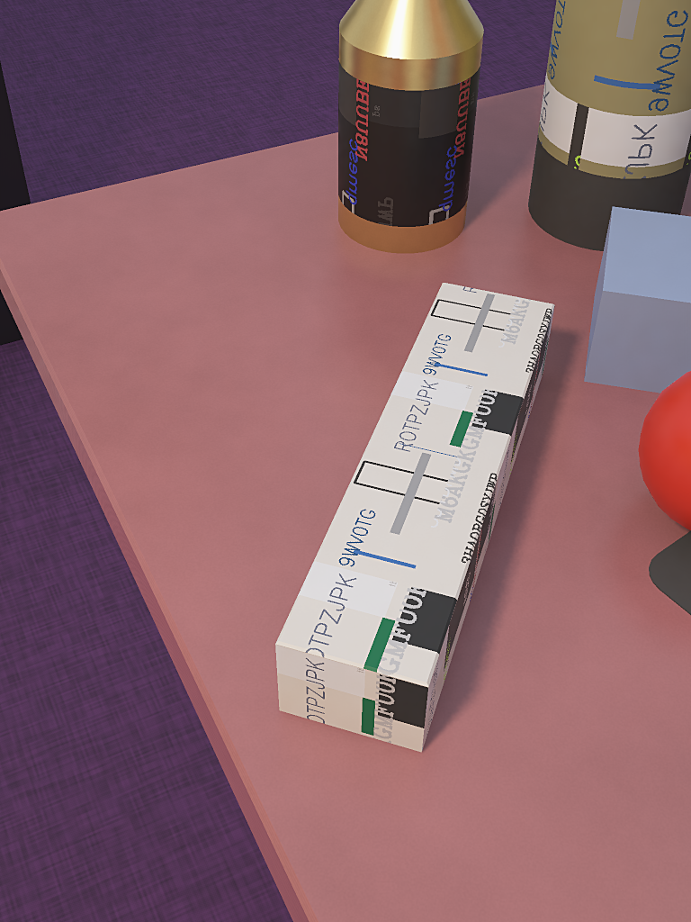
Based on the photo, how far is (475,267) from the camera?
0.53m

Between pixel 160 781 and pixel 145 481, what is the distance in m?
0.86

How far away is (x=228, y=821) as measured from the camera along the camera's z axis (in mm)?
1174

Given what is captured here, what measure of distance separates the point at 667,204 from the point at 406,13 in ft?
0.52

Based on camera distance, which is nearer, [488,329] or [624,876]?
[624,876]

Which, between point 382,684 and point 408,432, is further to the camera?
point 408,432

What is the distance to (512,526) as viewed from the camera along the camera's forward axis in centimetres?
41.3

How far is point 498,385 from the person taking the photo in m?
0.41

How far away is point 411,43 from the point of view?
0.47 metres

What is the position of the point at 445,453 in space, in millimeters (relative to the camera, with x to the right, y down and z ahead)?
(35, -3, 387)

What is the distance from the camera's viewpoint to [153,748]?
48.63 inches

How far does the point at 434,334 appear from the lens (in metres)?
0.43

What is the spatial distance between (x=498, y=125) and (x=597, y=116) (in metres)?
0.14

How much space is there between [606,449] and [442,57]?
181mm

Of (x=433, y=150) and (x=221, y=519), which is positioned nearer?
(x=221, y=519)

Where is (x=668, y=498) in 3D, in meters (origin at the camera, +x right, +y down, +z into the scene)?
(0.113, 0.013, 0.388)

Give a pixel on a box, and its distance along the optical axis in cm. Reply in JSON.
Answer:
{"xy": [416, 522], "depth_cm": 36.4}

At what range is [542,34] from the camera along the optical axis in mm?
2581
